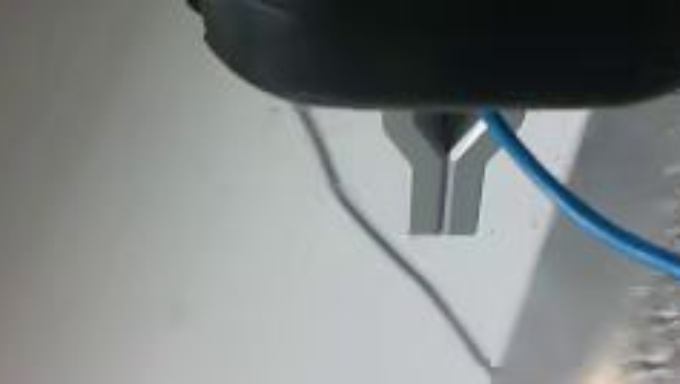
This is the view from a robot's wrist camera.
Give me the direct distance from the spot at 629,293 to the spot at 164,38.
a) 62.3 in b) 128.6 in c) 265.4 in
a

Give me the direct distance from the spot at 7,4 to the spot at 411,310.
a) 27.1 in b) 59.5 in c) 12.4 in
b

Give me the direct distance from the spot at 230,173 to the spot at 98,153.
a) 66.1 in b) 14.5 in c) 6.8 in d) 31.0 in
b

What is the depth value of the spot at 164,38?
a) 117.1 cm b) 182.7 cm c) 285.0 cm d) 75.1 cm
b

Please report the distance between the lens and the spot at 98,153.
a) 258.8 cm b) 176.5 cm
b

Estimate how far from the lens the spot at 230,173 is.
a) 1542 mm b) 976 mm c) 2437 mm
a

